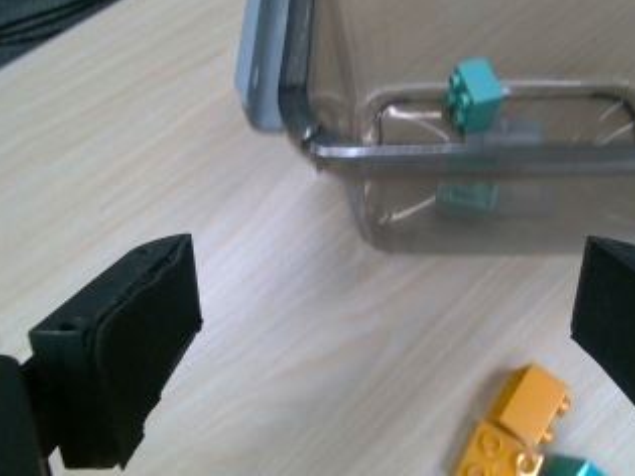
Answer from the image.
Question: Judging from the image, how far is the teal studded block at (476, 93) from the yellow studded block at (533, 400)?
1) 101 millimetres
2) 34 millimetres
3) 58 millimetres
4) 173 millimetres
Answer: 4

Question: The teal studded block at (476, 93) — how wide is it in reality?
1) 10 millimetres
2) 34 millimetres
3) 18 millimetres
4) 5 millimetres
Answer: 2

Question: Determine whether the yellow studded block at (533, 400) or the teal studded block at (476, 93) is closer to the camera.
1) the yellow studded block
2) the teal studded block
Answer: 1

